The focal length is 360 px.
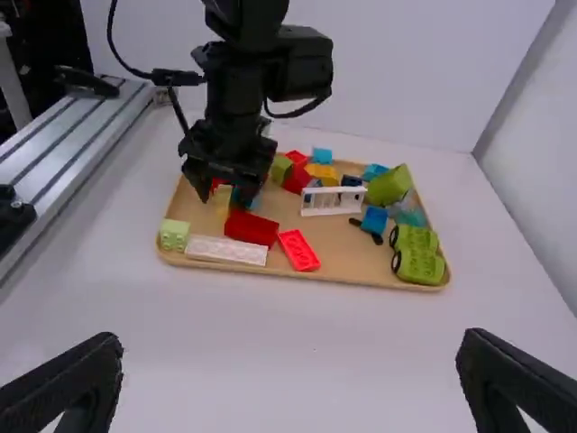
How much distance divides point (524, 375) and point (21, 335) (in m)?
0.405

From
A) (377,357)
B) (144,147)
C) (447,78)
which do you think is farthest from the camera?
(447,78)

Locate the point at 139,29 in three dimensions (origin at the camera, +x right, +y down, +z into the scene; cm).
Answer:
(-26.9, -34.2, 62.6)

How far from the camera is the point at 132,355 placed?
0.332 m

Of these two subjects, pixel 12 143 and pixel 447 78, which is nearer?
pixel 12 143

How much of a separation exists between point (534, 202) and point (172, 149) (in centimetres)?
61.6

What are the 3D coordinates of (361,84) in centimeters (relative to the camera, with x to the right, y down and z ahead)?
(13.8, -26.0, 67.2)

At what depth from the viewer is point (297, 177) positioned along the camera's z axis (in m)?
0.541

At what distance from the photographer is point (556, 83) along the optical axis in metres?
0.578

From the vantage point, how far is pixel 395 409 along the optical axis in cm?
33.2

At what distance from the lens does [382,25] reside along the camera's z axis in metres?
0.606

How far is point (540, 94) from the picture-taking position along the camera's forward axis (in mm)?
611

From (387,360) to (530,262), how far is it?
1.032 feet

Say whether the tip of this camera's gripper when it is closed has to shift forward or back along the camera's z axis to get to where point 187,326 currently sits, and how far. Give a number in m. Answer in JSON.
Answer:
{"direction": "forward", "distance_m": 0.268}

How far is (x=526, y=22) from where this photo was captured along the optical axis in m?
0.592

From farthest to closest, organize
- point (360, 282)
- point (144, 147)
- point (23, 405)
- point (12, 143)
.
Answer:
point (144, 147) → point (12, 143) → point (360, 282) → point (23, 405)

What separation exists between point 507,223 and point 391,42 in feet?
1.215

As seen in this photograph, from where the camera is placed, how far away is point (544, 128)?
589mm

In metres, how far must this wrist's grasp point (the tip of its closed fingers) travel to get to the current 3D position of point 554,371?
0.058

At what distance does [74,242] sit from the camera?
420 mm

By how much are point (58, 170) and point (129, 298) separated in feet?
0.695

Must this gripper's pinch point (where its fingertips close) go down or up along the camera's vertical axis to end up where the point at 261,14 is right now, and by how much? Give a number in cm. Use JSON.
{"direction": "up", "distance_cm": 20.0}

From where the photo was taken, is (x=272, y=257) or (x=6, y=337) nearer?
(x=6, y=337)

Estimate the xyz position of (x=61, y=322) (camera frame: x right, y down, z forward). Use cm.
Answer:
(-22.5, 10.0, 34.5)

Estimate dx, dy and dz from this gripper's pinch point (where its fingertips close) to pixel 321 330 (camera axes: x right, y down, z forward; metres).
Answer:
(0.034, 0.084, 0.288)

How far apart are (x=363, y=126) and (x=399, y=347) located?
479 mm

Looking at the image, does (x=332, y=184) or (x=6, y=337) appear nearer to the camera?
(x=6, y=337)
